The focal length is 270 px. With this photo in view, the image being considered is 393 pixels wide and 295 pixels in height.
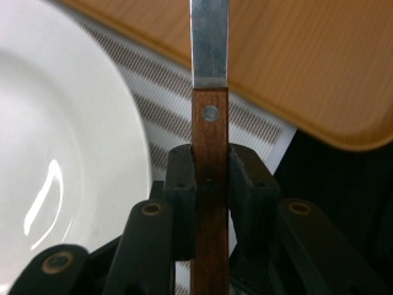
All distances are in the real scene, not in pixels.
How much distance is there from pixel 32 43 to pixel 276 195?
5.65 inches

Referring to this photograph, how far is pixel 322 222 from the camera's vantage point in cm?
6.4

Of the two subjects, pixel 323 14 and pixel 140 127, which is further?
pixel 323 14

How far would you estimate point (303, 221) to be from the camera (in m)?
0.064

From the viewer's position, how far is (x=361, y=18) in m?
0.165

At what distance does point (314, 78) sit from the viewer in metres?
0.164

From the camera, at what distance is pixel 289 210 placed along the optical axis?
68 mm

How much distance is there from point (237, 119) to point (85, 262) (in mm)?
129

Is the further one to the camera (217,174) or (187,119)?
(187,119)

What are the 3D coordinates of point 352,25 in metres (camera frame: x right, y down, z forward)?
(0.095, -0.075, 0.165)

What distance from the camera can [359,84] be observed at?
165 mm

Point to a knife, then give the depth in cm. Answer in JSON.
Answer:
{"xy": [208, 148], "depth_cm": 9.3}

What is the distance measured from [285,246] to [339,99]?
5.19 inches

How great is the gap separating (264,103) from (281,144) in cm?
2.8

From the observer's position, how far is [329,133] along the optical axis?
163 mm

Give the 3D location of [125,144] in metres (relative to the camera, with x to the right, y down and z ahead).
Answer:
(-0.036, -0.002, 0.137)

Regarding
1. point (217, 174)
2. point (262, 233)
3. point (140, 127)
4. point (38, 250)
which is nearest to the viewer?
point (262, 233)

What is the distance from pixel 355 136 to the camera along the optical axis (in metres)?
0.163
